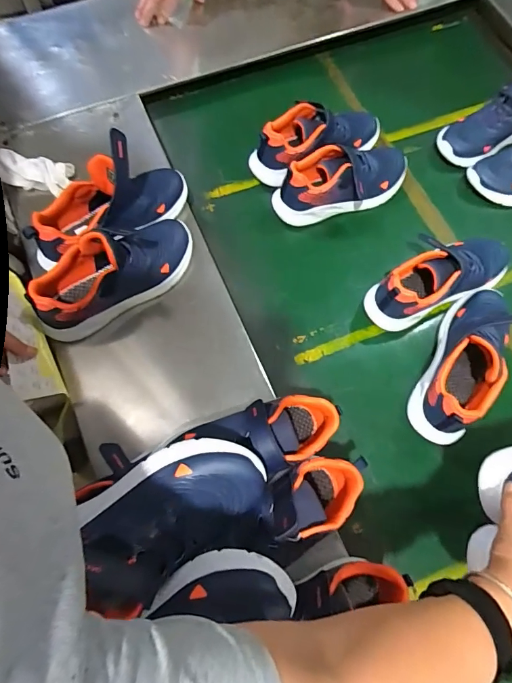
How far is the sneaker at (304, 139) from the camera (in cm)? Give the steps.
Opposite edges: (250, 170), (377, 118)
Real span across the view ≈ 25.0 cm
Span in the image = √((377 − 250)² + (170 − 118)²) = 137 px
Focal length ≈ 410 px
Distance = focal length × real span ÷ span in the image = 410 × 25.0 ÷ 137 = 74.8 cm
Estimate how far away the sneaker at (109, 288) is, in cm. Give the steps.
Opposite edges: (36, 314), (188, 228)
Real span across the view ≈ 24.6 cm
Span in the image = √((188 − 36)² + (314 − 228)²) = 175 px
Distance = focal length × real span ÷ span in the image = 410 × 24.6 ÷ 175 = 57.6 cm
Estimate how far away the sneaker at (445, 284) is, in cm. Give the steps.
Opposite edges: (365, 313), (504, 246)
Real span across the view ≈ 24.2 cm
Span in the image = √((504 − 365)² + (313 − 246)²) = 154 px
Distance = focal length × real span ÷ span in the image = 410 × 24.2 ÷ 154 = 64.4 cm
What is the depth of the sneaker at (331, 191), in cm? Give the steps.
Opposite edges: (271, 199), (407, 161)
Real span across the view ≈ 24.5 cm
Span in the image = √((407 − 271)² + (199 − 161)²) = 141 px
Distance = focal length × real span ÷ span in the image = 410 × 24.5 ÷ 141 = 71.2 cm
